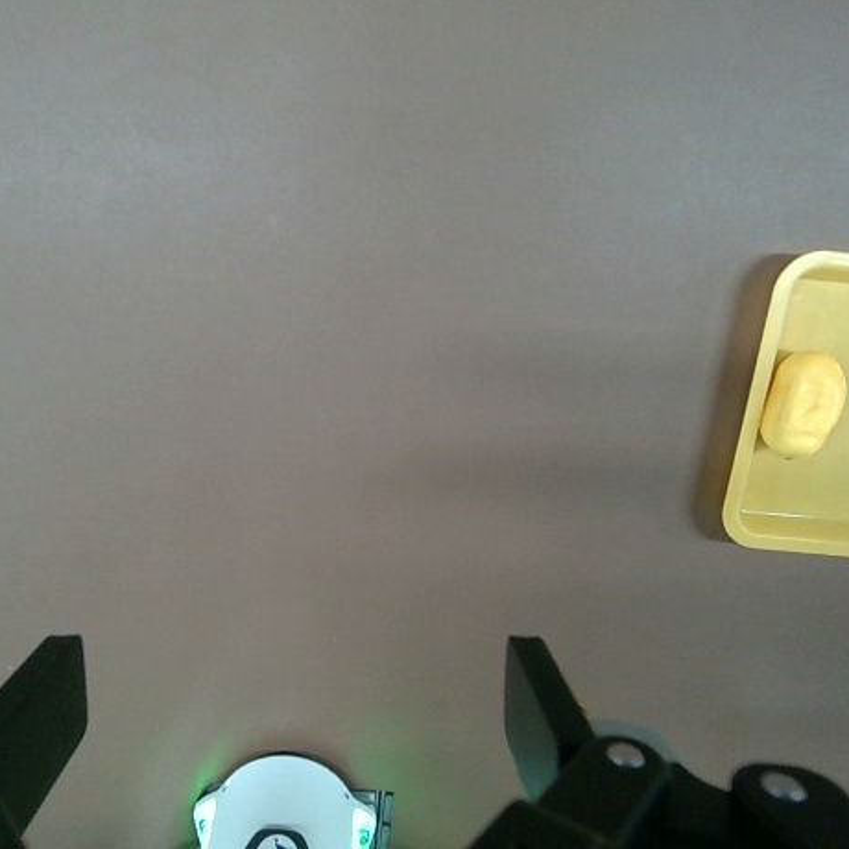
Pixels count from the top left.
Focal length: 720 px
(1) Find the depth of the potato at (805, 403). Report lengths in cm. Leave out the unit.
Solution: 59.2
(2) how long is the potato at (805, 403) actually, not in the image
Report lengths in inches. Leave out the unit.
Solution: 3.6
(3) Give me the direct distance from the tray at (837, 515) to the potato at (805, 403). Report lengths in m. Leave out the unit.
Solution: 0.136
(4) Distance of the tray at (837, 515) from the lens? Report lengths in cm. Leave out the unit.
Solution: 65.0
